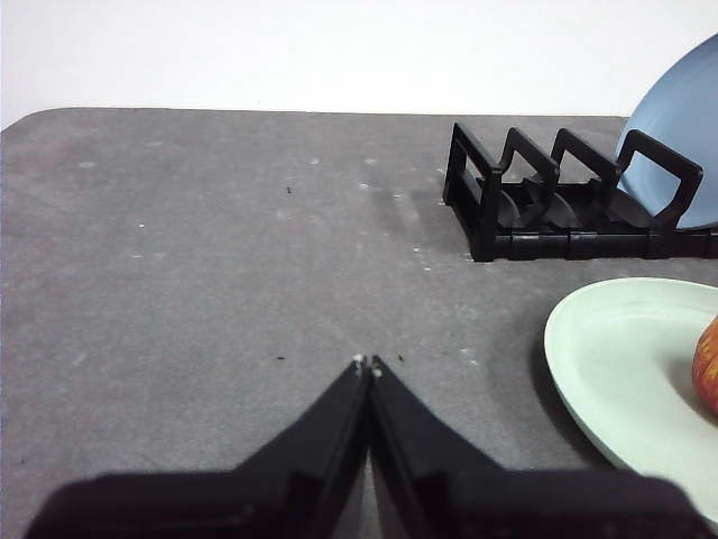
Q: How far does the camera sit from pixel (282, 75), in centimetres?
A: 71
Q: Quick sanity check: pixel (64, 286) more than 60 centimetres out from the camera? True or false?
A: false
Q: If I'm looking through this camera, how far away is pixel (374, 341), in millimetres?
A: 318
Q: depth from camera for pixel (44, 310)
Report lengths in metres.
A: 0.32
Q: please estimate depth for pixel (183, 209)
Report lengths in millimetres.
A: 454
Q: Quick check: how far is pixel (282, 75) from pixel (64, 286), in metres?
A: 0.47
